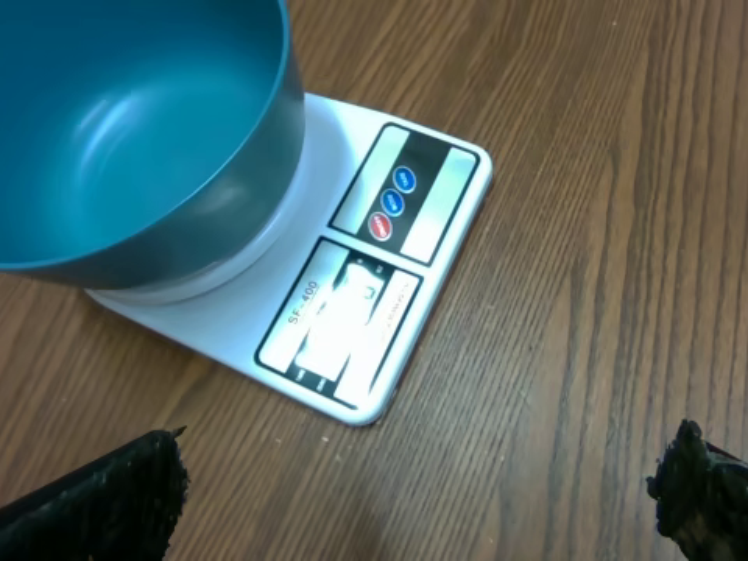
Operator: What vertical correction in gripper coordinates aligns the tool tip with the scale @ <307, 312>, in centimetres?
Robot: down 4.4 cm
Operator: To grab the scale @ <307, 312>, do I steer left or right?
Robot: left
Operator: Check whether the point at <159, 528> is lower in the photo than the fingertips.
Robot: yes
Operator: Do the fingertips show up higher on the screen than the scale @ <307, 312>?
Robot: no
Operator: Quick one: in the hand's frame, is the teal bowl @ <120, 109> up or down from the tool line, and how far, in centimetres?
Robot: up 3.6 cm
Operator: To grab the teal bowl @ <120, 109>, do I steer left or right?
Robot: left
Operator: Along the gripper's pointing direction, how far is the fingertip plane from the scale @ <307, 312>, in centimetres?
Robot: about 13.4 cm
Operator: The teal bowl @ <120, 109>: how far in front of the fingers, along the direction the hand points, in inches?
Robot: about 8.4 in
